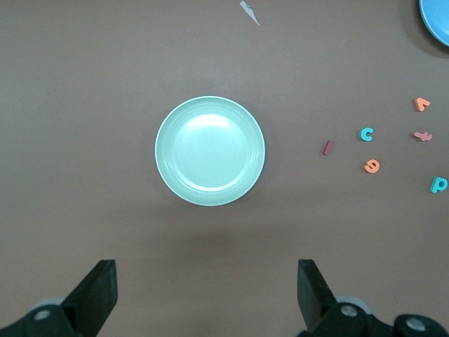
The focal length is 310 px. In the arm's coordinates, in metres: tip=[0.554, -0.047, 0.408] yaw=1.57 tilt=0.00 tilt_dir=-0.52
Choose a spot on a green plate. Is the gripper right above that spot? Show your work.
Green plate: at (208, 151)
Going straight down, the gripper lands at: (222, 163)
Gap right in the image ~ -0.026 m
Gap up in the image ~ 0.023 m
Image right, in the arm's axes = (cos(yaw), sin(yaw)) = (cos(1.57), sin(1.57)) = (0.001, 1.000)
Image up, in the arm's axes = (-sin(yaw), cos(yaw)) = (-1.000, 0.001)
Move = gap right * image right + gap up * image up = -0.026 * (0.001, 1.000) + 0.023 * (-1.000, 0.001) = (-0.023, -0.026) m
Target = tip + move = (0.554, -0.047) + (-0.023, -0.026) = (0.531, -0.073) m
Distance to move = sqrt((-0.023)**2 + (-0.026)**2) = 0.035 m
Lined up (within 0.02 m)? 0.035 >= 0.02, so no
